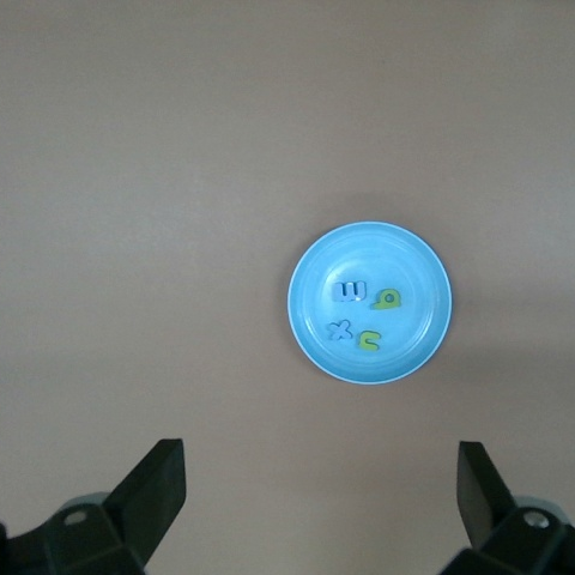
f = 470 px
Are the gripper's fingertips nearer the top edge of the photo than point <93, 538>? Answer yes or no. Yes
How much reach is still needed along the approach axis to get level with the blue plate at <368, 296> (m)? 0.425 m
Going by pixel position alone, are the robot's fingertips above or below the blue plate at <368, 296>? Below
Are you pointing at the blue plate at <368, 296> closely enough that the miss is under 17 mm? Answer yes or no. No
